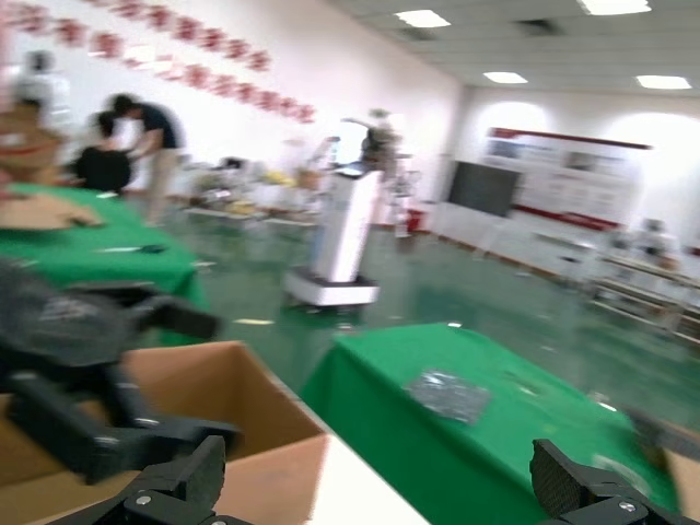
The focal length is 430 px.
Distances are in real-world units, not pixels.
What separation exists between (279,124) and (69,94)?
247.0 centimetres

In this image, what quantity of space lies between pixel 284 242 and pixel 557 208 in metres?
4.263

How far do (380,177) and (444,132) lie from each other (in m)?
4.838

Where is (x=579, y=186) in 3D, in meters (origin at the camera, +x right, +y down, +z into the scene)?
(3.436, -1.196, 6.449)

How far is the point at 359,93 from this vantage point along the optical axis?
6.477m

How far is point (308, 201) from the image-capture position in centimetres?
612.6

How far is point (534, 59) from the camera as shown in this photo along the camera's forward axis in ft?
19.283

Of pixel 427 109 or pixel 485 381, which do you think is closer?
pixel 485 381

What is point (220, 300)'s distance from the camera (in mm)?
3138

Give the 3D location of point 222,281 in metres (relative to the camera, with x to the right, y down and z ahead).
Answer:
(-1.070, 0.134, 3.535)

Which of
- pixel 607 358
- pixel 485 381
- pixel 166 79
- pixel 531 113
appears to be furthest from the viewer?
pixel 531 113

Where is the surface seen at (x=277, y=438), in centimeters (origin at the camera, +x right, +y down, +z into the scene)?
(-9.7, 22.2, 55.0)

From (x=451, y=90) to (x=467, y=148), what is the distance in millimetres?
1027

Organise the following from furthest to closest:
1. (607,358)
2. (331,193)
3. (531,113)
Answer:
(531,113) → (607,358) → (331,193)

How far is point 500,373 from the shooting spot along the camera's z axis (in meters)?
1.242

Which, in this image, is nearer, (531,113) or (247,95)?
(247,95)

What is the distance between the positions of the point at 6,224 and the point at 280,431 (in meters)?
1.247

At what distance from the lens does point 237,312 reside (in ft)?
9.904

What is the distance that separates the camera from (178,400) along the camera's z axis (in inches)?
23.49

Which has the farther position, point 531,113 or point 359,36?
point 531,113

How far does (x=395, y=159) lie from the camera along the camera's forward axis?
3.174 metres

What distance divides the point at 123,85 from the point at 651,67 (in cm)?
633.2

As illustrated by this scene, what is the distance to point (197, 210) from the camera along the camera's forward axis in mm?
5432
